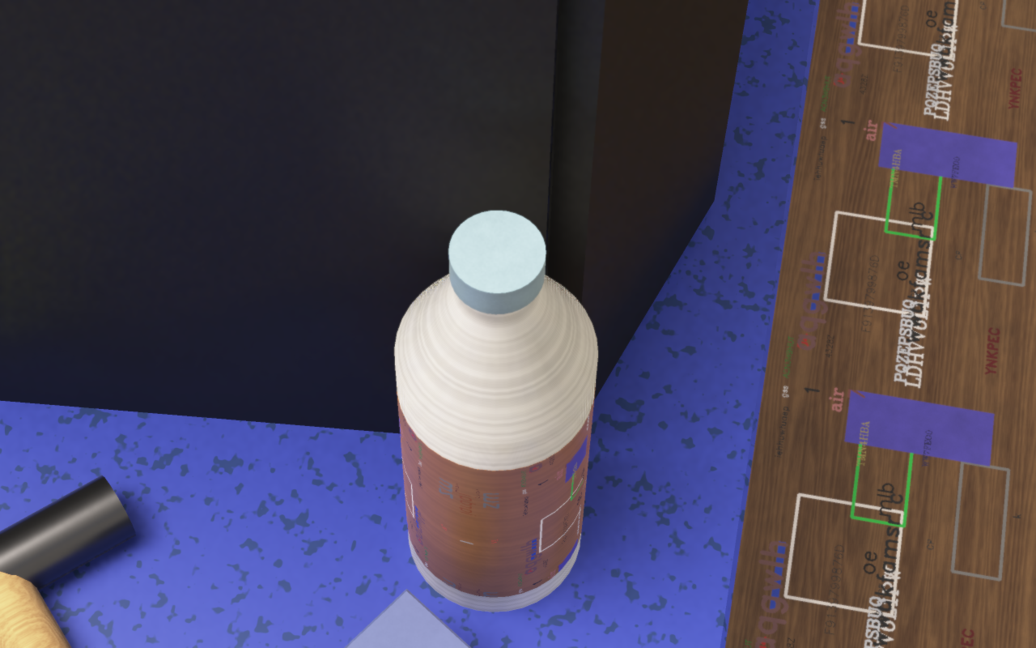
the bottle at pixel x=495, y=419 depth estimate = 69.0 cm
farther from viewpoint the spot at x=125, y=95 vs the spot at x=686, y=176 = the spot at x=686, y=176
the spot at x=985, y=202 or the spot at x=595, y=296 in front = the spot at x=595, y=296
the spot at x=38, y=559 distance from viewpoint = 80.5 cm
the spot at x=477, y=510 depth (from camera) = 74.2 cm
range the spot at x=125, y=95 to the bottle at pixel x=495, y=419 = 15.6 cm
